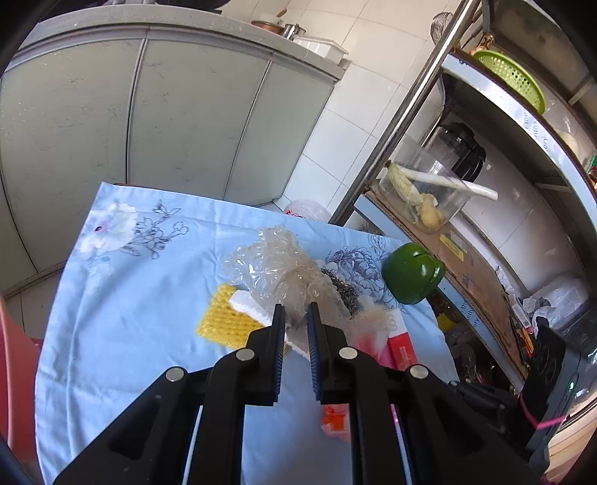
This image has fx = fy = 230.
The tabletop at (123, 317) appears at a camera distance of 155 mm.
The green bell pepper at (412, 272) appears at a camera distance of 294 mm.
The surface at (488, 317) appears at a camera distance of 357 mm.
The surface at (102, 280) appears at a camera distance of 159 mm.
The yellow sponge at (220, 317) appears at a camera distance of 184 mm.
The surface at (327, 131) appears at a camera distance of 901 mm.
